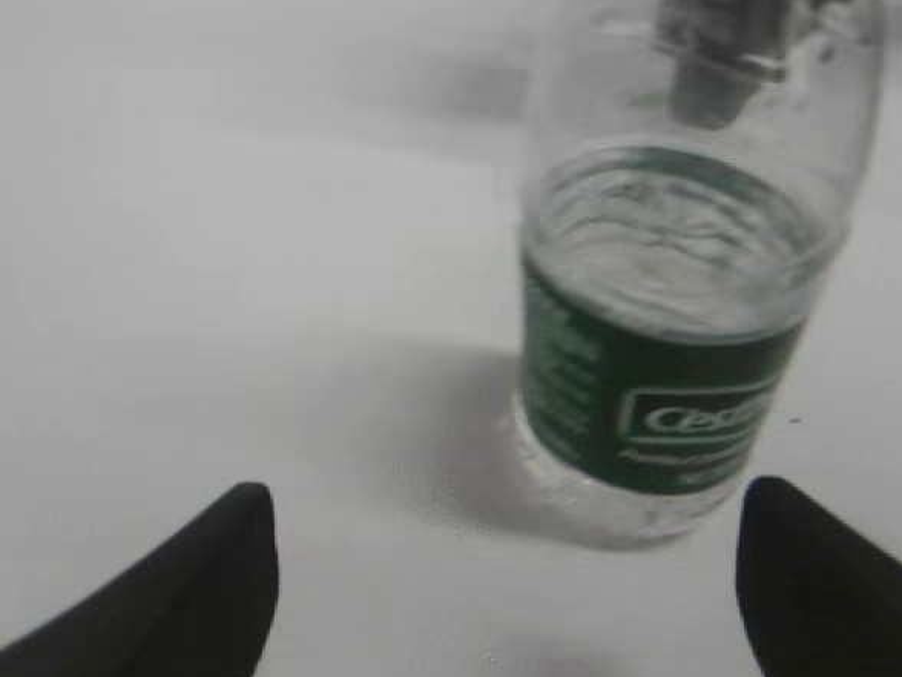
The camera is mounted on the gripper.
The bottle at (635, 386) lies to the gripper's right.
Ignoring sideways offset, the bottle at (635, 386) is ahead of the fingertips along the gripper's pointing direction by 0.03 m.
